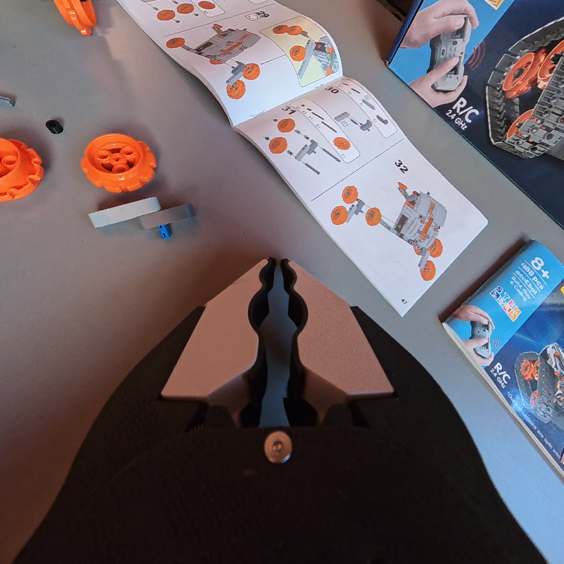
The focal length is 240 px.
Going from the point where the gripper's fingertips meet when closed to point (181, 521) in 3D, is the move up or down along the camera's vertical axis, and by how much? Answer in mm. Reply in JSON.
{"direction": "down", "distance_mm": 54}

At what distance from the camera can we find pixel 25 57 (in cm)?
16.5

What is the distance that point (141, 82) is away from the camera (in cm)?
17.7

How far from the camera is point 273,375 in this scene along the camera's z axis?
136 mm

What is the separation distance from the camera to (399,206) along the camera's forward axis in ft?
0.614

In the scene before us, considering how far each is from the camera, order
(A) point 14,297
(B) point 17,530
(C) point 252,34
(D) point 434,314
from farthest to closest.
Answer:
(C) point 252,34 > (D) point 434,314 > (A) point 14,297 > (B) point 17,530

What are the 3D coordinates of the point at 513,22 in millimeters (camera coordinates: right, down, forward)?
(161, -180, 164)

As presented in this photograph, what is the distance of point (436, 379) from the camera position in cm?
15.3

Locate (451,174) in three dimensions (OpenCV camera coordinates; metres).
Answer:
(0.150, -0.094, 0.208)

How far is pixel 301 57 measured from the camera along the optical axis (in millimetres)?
195

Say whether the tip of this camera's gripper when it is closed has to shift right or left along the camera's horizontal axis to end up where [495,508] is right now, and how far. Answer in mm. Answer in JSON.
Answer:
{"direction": "right", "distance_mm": 42}

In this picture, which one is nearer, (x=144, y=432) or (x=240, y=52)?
(x=144, y=432)

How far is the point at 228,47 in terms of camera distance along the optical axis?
18.8 centimetres

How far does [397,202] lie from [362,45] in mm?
183

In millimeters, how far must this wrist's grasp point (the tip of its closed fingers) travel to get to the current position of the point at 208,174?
80

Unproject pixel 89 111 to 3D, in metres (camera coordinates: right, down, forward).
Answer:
(-0.132, -0.117, 0.162)

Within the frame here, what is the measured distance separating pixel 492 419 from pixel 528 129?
8.78 inches

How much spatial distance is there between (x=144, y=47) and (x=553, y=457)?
40.8 centimetres

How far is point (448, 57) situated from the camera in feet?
0.652

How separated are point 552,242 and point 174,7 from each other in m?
0.385

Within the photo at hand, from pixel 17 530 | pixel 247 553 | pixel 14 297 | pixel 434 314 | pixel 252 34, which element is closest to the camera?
pixel 247 553

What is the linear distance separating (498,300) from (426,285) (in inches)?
2.11

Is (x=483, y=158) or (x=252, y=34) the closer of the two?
(x=252, y=34)

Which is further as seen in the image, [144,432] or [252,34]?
[252,34]

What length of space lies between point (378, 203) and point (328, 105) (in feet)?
0.308

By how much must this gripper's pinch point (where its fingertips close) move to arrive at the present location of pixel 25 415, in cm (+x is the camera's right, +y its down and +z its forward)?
(-11.9, 7.6, -4.2)

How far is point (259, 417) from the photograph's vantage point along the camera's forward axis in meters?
0.128
